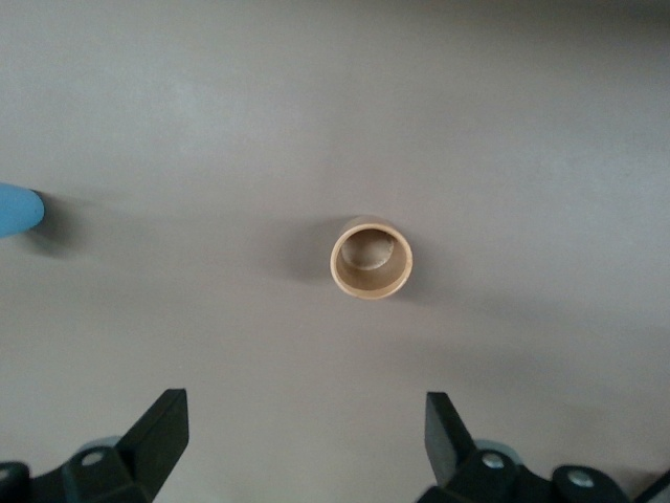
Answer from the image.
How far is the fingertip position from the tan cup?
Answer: The tan cup is located 36.6 cm from the end effector's fingertips.
